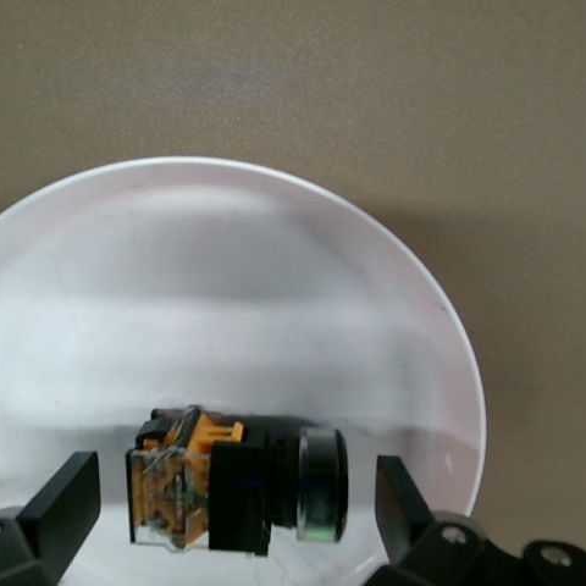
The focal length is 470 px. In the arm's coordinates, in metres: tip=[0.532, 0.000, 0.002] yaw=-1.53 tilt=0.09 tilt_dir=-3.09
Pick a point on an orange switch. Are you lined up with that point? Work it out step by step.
Orange switch: at (203, 482)
Spot straight below the gripper: (241, 466)
Error right in the image ≈ -0.011 m
Error up in the image ≈ 0.008 m, after correcting for the viewing angle (in raw pixels, the point is below the landing spot)
Image right, in the arm's axes = (cos(yaw), sin(yaw)) = (cos(-1.53), sin(-1.53)) = (0.041, -0.999)
Image up, in the arm's axes = (-sin(yaw), cos(yaw)) = (0.999, 0.041)
Move = error right × image right + error up × image up = -0.011 × (0.041, -0.999) + 0.008 × (0.999, 0.041) = (0.008, 0.011) m
Goal = tip + move = (0.532, 0.000) + (0.008, 0.011) = (0.540, 0.011) m
Distance to move = √(0.008² + 0.011²) = 0.014 m
Lined up (within 0.02 m)? 0.014 < 0.02, so yes
